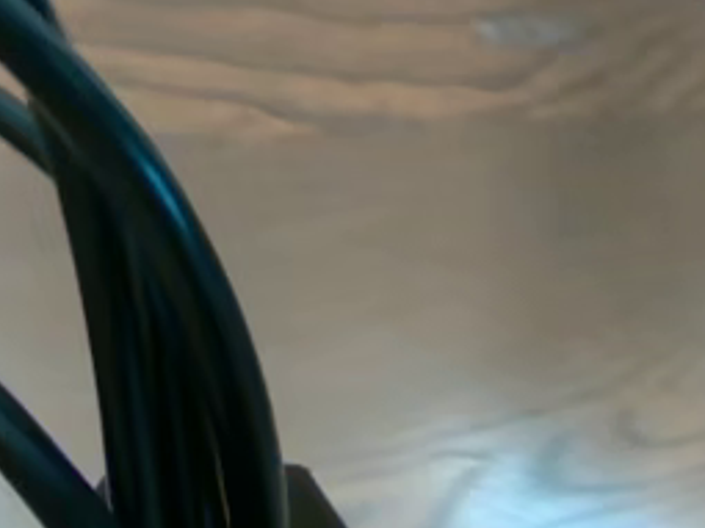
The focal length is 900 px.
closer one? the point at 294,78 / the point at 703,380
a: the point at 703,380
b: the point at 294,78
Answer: b: the point at 294,78
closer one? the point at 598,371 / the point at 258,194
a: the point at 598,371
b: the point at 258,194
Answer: b: the point at 258,194
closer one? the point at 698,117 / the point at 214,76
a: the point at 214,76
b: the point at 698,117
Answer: a: the point at 214,76
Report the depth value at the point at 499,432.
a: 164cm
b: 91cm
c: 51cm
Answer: c: 51cm
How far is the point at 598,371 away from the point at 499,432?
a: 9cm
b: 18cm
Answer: a: 9cm
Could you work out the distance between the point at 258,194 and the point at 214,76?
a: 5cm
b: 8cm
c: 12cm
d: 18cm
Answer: a: 5cm
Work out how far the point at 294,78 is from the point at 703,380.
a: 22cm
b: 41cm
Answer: b: 41cm
